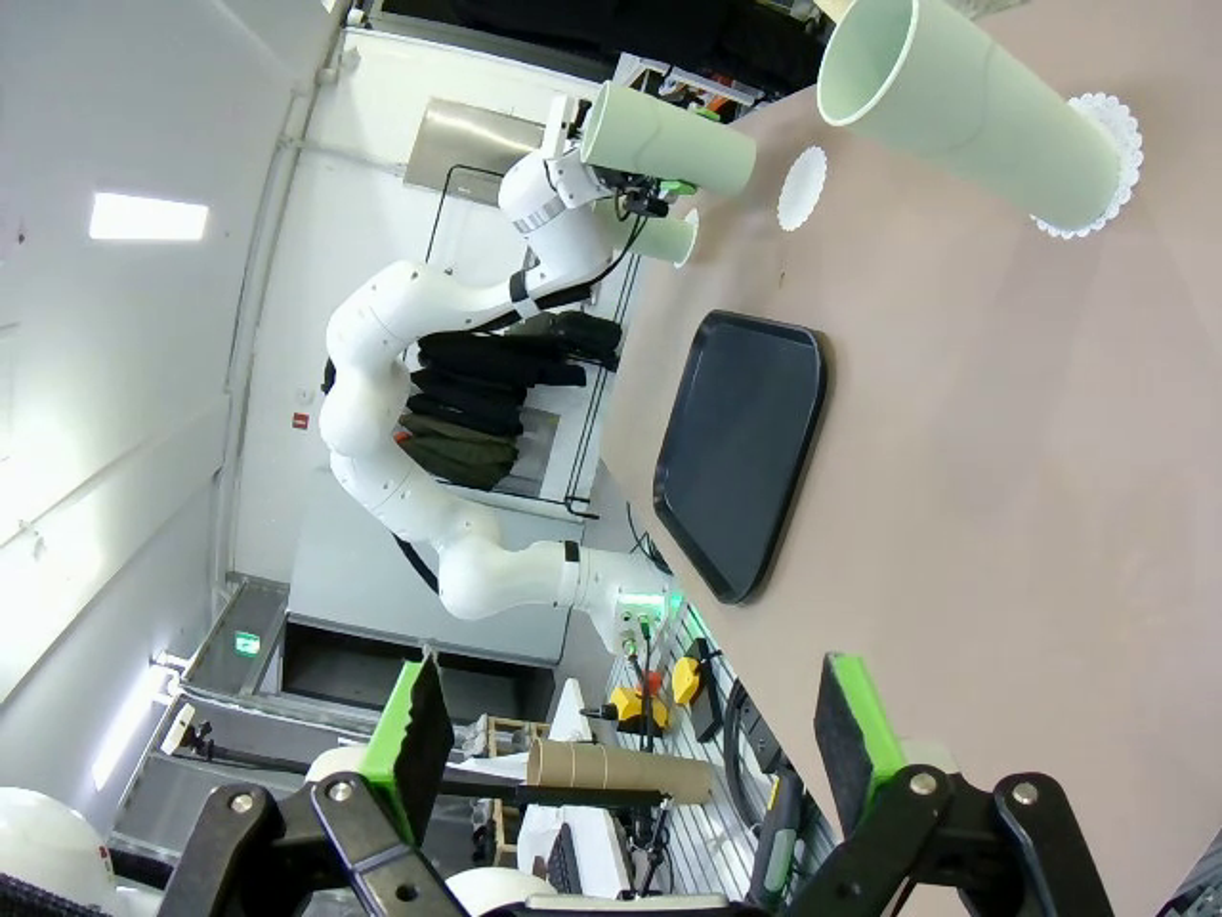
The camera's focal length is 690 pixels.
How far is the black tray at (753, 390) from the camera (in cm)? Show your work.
Physical size ≈ 26.4 cm
Opposite edges: (699, 572), (772, 323)
Size in the image = √((772 − 699)² + (572 − 323)²) = 259 px
Depth = focal length × physical size ÷ size in the image = 690 × 26.4 ÷ 259 = 70.3 cm
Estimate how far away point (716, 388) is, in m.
0.788
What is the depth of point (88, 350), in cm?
222.6
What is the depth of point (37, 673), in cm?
208.3
